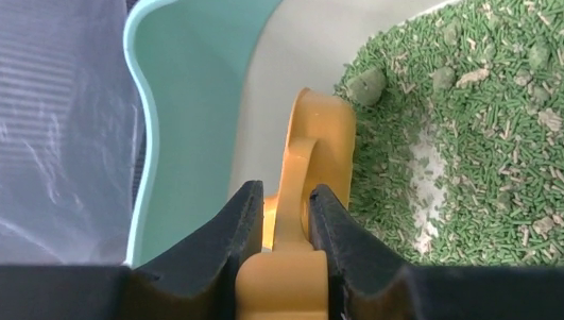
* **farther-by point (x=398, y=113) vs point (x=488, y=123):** 2.3 inches
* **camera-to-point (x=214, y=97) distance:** 11.8 inches
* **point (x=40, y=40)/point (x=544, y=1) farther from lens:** point (x=40, y=40)
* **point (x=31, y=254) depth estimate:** 12.0 inches
